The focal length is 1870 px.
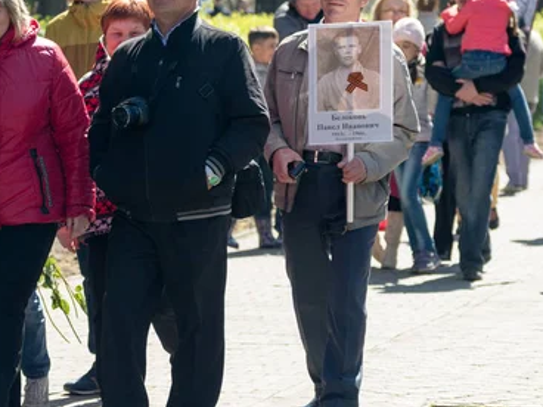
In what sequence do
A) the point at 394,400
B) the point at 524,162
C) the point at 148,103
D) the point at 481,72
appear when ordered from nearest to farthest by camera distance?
the point at 148,103, the point at 394,400, the point at 481,72, the point at 524,162

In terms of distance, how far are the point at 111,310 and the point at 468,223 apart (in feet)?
18.8

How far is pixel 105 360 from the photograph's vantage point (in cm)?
724

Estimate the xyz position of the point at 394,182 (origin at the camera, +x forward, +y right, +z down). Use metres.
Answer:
(13.33, 0.88, -0.15)

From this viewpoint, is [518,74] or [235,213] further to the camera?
[518,74]

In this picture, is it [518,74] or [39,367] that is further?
[518,74]

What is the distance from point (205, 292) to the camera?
729 centimetres

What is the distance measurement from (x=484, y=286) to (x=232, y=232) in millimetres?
3691

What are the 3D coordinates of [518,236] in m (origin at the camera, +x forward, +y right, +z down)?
(15.03, 1.98, 0.27)

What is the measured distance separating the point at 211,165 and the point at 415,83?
611 centimetres

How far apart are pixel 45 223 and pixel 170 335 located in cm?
72

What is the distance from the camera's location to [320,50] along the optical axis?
25.9ft

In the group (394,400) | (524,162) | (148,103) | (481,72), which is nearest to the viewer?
(148,103)

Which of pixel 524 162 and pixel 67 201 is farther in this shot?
pixel 524 162

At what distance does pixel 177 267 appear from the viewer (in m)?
7.22

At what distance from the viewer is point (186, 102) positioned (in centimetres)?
707

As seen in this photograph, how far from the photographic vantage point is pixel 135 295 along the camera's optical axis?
721 centimetres

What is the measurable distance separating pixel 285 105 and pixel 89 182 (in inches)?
40.6

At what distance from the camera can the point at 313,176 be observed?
7904mm

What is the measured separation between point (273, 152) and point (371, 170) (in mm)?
414

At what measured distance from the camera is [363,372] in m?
8.99

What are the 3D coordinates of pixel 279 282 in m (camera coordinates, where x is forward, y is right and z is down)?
(12.53, 0.05, 0.53)

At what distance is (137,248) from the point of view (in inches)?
285
